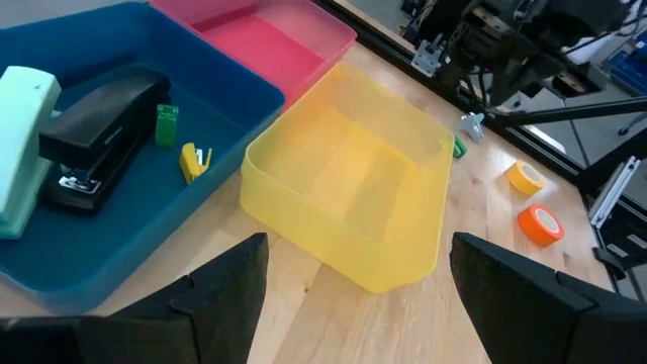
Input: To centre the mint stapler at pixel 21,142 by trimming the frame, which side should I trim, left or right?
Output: right
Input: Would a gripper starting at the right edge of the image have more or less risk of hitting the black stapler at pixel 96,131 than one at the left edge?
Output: less
